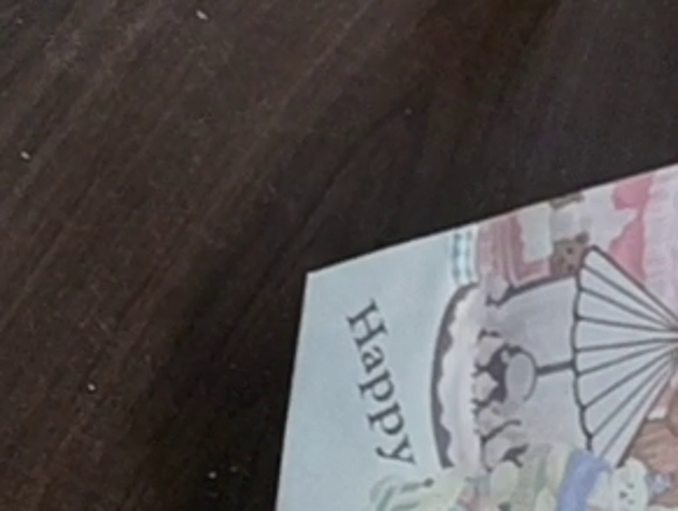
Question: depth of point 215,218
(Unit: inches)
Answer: 11.8

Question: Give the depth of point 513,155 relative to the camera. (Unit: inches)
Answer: 13.5

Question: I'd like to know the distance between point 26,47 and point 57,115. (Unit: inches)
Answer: 1.7

